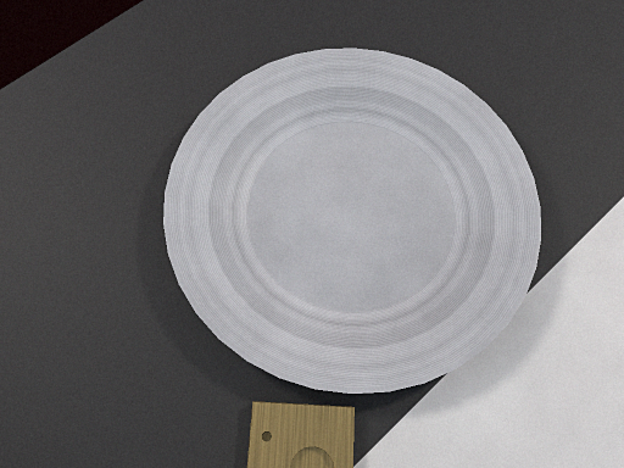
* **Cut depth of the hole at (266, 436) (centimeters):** 0.6cm
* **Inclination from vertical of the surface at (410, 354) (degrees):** 71°
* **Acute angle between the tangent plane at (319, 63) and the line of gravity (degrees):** 71°
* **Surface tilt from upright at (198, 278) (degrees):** 71°
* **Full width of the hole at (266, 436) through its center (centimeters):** 0.5cm
